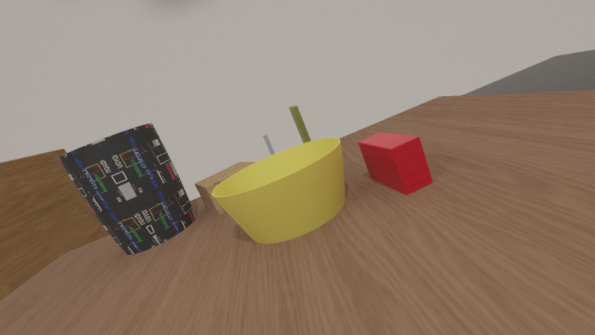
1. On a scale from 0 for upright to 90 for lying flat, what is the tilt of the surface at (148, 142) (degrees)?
about 0 degrees
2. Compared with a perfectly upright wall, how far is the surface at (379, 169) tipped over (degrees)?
about 0 degrees
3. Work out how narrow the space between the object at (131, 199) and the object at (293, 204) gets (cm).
about 14.3 centimetres
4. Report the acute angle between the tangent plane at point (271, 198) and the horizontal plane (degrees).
about 76 degrees
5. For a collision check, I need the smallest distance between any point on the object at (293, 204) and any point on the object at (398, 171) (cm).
about 2.6 centimetres
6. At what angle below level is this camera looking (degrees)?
about 12 degrees
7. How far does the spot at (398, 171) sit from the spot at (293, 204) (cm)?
about 10.1 centimetres
